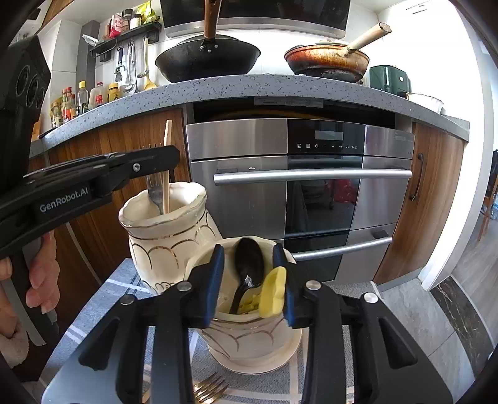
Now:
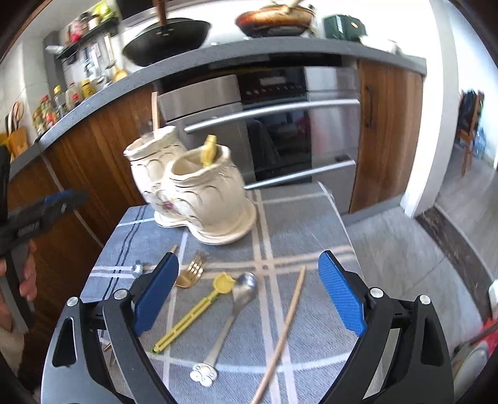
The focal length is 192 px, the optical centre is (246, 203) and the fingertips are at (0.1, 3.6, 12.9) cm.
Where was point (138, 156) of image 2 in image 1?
[138, 233]
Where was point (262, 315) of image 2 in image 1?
out of view
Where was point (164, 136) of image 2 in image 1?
[185, 213]
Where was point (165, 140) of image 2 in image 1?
[186, 219]
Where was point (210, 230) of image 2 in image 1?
[237, 361]
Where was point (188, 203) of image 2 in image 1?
[216, 342]
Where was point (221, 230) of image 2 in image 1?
[252, 362]
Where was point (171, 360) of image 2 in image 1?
out of view
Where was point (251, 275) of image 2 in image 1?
out of view
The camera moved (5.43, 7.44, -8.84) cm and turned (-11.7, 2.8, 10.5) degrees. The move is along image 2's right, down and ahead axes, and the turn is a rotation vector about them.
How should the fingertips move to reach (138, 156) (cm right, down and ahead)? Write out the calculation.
In image 1: (138, 233)
Lens distortion: too large to triangulate
Depth by eye ≈ 21.5 cm
Right of the camera ≈ -14.1 cm
Down from the camera ≈ -6.2 cm
Offset = (right, down, depth) - fingertips = (-14.1, -6.2, 21.5) - (0.1, 3.6, 12.9) = (-14.2, -9.8, 8.6) cm
Would closing now pinch that exact spot? no
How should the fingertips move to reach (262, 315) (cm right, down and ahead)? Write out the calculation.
In image 1: out of view, so can't triangulate
Depth by eye ≈ 17.8 cm
Right of the camera ≈ 1.7 cm
Down from the camera ≈ 11.8 cm
Offset = (right, down, depth) - fingertips = (1.7, 11.8, 17.8) - (0.1, 3.6, 12.9) = (1.6, 8.2, 4.9) cm
Would closing now pinch that exact spot? no
